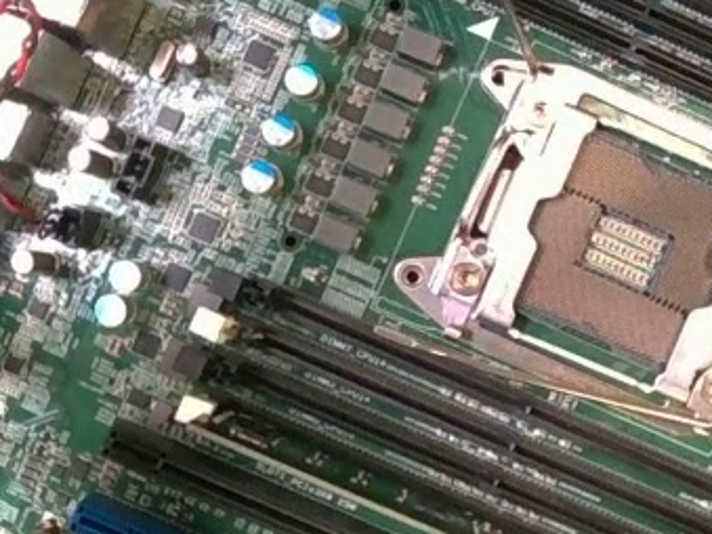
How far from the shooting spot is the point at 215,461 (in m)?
0.218

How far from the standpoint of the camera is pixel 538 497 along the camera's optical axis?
206 mm

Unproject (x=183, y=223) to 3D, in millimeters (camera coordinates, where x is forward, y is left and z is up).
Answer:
(220, 44, 11)

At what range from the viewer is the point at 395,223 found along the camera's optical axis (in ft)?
0.705

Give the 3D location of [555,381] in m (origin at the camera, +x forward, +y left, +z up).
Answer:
(0.209, -0.052, -0.030)

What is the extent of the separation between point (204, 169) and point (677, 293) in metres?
0.126

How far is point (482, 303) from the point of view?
0.206 m

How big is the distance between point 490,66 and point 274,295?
8.0cm

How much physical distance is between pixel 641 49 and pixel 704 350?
0.256 feet

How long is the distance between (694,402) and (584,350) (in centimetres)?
3.0

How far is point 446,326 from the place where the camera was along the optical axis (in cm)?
21.2

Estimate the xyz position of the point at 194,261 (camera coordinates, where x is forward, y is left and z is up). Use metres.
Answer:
(0.220, 0.041, 0.001)

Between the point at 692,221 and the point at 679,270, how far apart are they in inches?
0.51

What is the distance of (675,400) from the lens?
0.674 feet

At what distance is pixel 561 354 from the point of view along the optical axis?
0.205 meters

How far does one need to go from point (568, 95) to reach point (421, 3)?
4.5cm

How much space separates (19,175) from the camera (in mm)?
221

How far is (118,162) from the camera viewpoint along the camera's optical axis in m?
0.221
